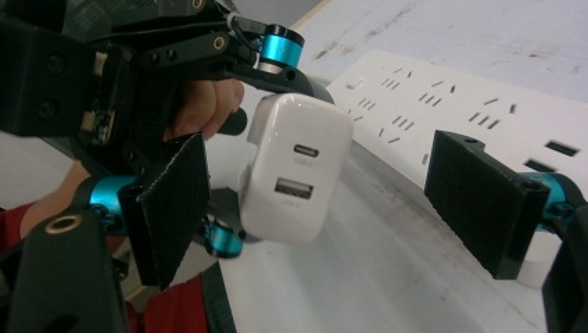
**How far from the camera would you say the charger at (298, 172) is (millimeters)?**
About 131 millimetres.

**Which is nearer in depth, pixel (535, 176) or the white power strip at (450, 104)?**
The closer one is pixel (535, 176).

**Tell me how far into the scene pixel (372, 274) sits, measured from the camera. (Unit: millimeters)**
Approximately 186 millimetres.

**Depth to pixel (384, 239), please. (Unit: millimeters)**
It's roughly 195 millimetres from the lens.

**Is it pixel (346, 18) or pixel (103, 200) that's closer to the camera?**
Pretty sure it's pixel (103, 200).

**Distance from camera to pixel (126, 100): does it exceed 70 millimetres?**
yes

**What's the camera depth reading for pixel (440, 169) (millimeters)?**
Roughly 106 millimetres.

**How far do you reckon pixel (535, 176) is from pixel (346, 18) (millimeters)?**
Best guess: 417 millimetres.

